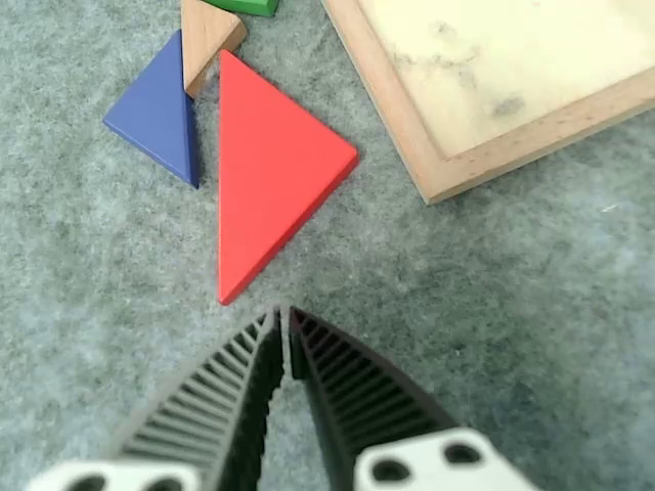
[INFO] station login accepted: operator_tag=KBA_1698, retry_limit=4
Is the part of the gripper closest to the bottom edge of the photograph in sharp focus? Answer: No, the part of the gripper closest to the bottom edge appears blurred.
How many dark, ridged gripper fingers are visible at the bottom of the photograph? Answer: Two dark, ridged gripper fingers are visible.
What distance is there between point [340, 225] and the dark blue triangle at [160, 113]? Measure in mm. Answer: 79 mm
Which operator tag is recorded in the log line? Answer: KBA_1698
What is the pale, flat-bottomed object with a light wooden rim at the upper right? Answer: A shallow wooden tray or frame
